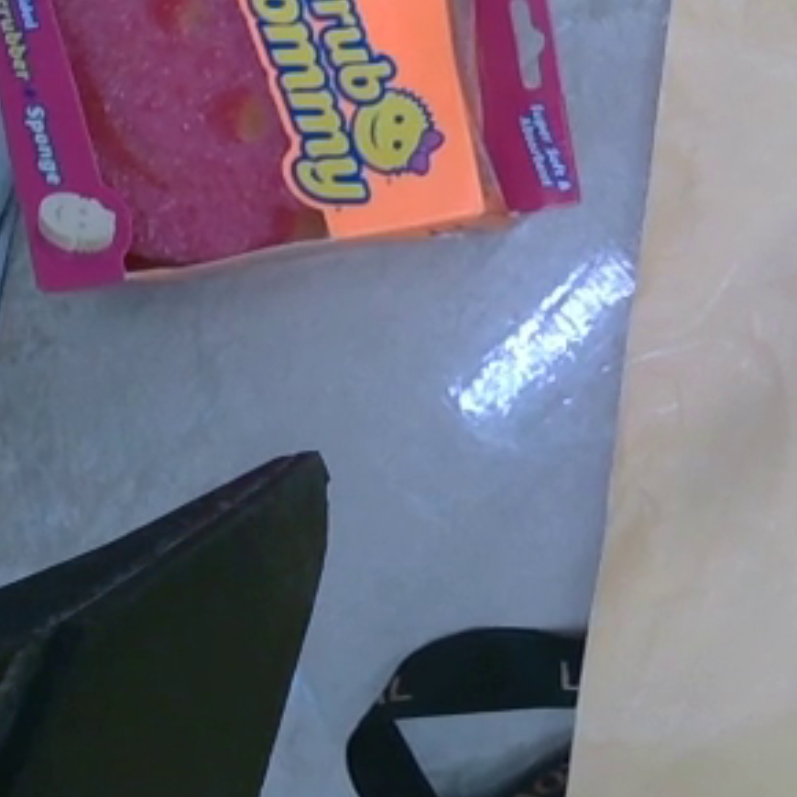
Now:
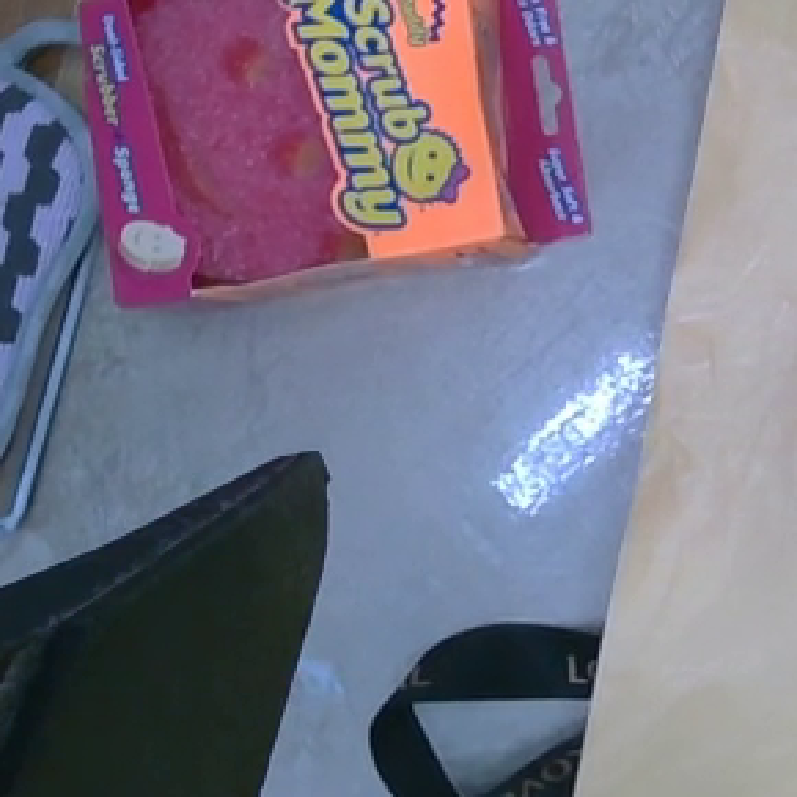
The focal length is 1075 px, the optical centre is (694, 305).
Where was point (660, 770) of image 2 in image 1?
[663, 783]
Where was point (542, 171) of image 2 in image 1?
[524, 131]
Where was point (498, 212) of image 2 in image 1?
[477, 185]
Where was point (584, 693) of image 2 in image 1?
[573, 704]
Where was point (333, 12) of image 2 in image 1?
out of view
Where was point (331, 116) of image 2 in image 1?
[279, 72]
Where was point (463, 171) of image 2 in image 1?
[435, 138]
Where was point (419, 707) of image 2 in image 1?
[401, 723]
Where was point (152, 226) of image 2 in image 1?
[76, 199]
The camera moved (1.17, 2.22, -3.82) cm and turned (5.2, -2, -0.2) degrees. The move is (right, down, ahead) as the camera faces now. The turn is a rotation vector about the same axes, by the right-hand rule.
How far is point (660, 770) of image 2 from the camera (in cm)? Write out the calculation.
In image 1: (663, 783)
Lens distortion: small
With the camera's turn undone = (663, 783) rotated by (-5.2, 2, 0.2) degrees = (698, 905)
Shift in y = 905 − 770 = 135 px
Pixels from centre = 905 − 305 = 600 px
Depth = (focal length × move down − pixels from centre × move ahead) / shift = (1075 × 2.22 − 600 × (-3.82)) / 135 = (2386.5 − (-2292)) / 135 = 4678.5 / 135 = 34.7 cm
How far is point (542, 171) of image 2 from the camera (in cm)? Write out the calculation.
In image 1: (524, 131)
Lens distortion: small
With the camera's turn undone = (524, 131) rotated by (-5.2, 2, 0.2) degrees = (564, 230)
Shift in y = 230 − 171 = 59 px
Pixels from centre = 230 − 305 = -75 px
Depth = (focal length × move down − pixels from centre × move ahead) / shift = (1075 × 2.22 − (-75) × (-3.82)) / 59 = (2386.5 − 286.5) / 59 = 2100 / 59 = 35.6 cm
